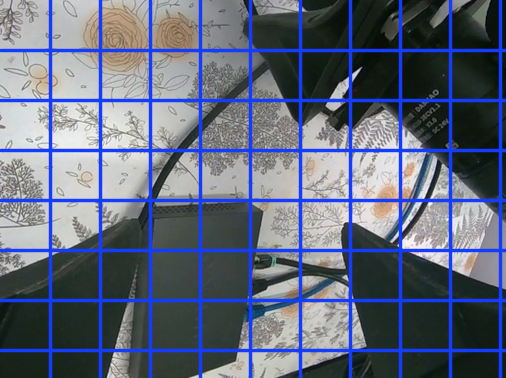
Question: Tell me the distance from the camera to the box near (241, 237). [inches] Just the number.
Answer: 12.1

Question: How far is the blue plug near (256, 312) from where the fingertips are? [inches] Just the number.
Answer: 9.4

